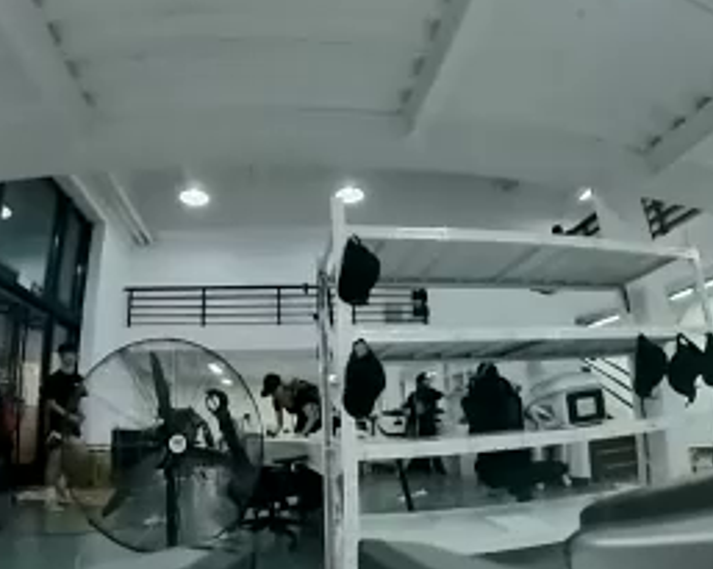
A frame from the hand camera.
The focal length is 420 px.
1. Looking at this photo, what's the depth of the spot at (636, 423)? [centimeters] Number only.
161.3
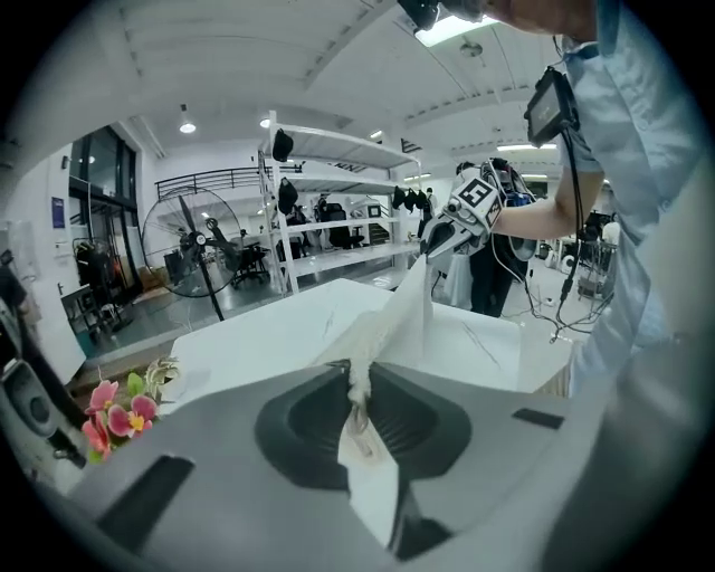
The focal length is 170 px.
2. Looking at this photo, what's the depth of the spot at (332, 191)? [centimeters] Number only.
197.4
